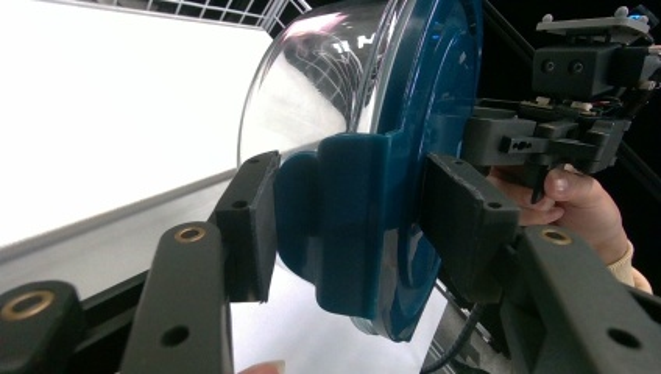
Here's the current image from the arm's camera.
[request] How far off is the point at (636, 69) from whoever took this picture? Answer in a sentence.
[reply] The distance from the camera to the point at (636, 69) is 20.1 centimetres.
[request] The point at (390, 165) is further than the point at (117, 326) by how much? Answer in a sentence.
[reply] From the camera, the point at (390, 165) is more distant than the point at (117, 326) by 2.6 centimetres.
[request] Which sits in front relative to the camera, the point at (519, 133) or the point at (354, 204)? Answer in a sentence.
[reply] Depth-wise, of the point at (519, 133) and the point at (354, 204), the nearer is the point at (354, 204).
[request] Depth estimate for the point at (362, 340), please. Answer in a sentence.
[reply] Along the camera's viewing axis, the point at (362, 340) is 45.0 centimetres out.
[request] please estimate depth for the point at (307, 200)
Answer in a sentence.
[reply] In this image, the depth of the point at (307, 200) is roughly 10.5 centimetres.
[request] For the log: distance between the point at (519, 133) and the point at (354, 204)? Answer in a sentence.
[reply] The distance from the point at (519, 133) to the point at (354, 204) is 12.6 centimetres.
